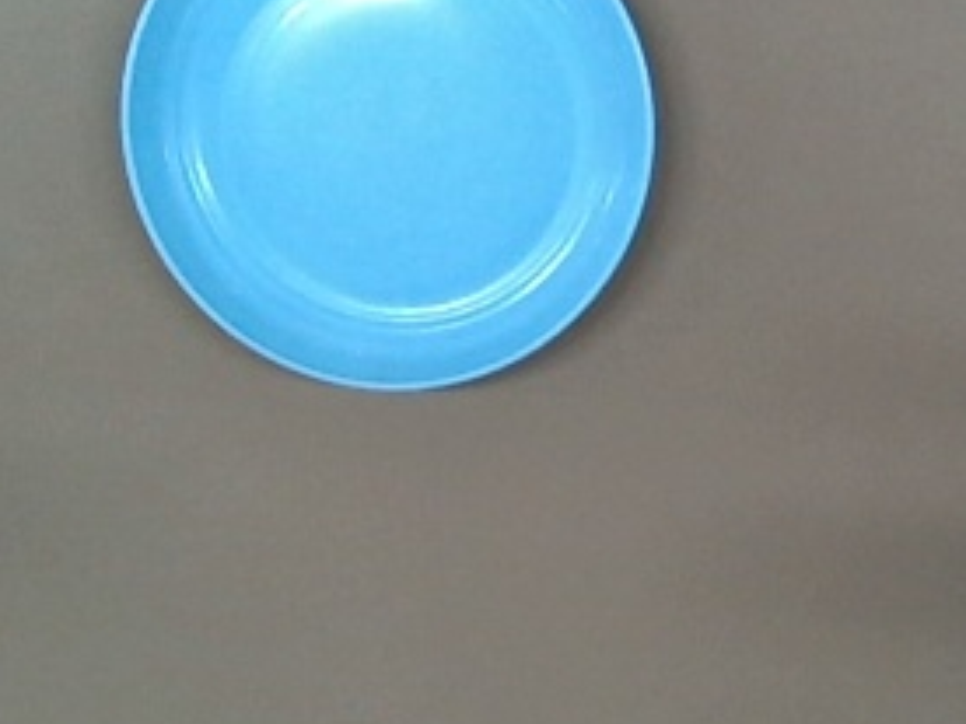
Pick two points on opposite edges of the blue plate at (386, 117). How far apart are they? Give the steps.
True size ≈ 20.2 cm
Edge pixels: (120, 124), (659, 124)
Apparent size = 659 - 120 = 539 px
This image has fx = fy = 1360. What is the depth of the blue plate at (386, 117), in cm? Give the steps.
Distance from the camera = focal length · true size / apparent size = 1360 · 20.2 / 539 = 51.0 cm
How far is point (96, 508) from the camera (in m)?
0.558
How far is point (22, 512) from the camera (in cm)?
55.8
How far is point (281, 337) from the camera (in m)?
0.527
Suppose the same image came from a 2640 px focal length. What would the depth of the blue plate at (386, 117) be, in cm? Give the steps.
Distance from the camera = focal length · true size / apparent size = 2640 · 20.2 / 539 = 98.9 cm
